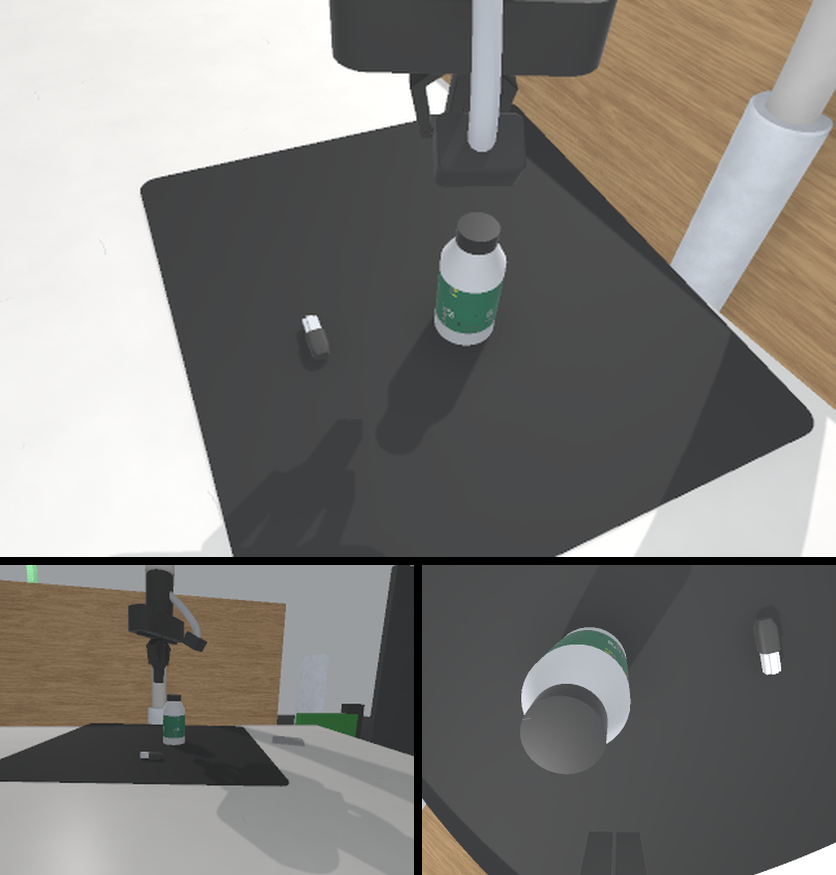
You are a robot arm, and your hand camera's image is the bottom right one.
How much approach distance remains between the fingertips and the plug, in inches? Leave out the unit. 4.6
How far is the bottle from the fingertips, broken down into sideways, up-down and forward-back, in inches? left 0.5, up 1.6 and forward 0.9
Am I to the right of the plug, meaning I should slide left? No.
